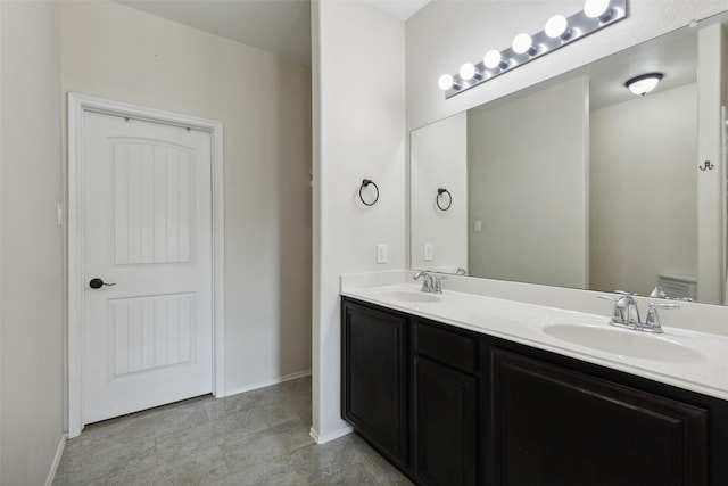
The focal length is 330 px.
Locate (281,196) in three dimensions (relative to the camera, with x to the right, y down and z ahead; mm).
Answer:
(-690, -390, 2793)

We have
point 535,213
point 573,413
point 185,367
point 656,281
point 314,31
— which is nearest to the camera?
point 573,413

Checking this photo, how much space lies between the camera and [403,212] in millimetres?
2311

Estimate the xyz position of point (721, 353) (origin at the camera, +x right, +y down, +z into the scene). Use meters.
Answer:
(1.02, 0.31, 0.95)

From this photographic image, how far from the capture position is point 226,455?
72.2 inches

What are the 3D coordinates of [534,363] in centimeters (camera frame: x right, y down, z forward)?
(54, 38, 107)

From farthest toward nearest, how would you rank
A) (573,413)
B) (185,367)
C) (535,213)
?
(185,367), (535,213), (573,413)

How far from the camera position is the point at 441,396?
1.39 meters

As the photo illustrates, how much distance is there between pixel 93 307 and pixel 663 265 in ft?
9.82

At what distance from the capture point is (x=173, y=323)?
2404 mm

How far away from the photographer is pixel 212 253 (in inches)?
99.0

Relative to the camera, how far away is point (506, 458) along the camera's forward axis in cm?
114

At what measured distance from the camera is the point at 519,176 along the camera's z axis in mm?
1724

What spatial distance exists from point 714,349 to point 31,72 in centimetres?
269

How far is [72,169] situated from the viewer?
2004mm

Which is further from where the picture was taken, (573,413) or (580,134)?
(580,134)

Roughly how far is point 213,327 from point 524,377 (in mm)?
2196

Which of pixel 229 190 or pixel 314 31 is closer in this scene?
pixel 314 31

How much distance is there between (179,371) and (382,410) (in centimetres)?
161

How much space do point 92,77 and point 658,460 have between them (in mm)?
3114

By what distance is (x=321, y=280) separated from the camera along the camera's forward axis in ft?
6.44

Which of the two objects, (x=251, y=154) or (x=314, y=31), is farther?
(x=251, y=154)

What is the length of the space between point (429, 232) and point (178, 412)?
6.91 feet
